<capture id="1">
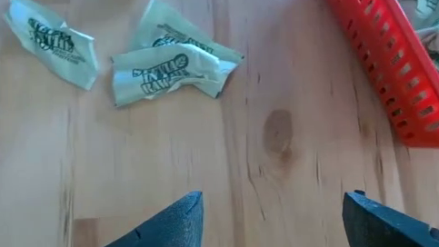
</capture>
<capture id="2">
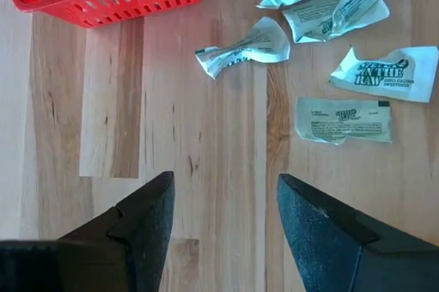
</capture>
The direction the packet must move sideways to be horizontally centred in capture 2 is left.
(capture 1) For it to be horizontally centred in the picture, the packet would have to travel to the right.
